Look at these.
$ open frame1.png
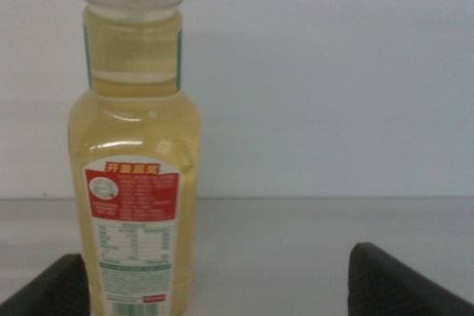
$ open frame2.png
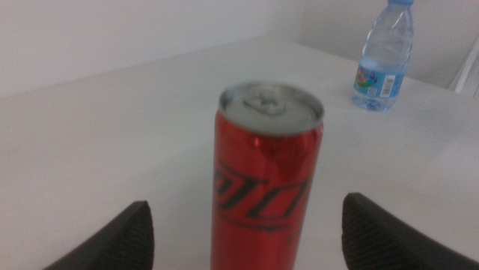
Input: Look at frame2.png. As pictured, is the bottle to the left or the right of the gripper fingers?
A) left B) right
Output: B
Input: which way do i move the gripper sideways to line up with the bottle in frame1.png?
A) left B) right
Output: A
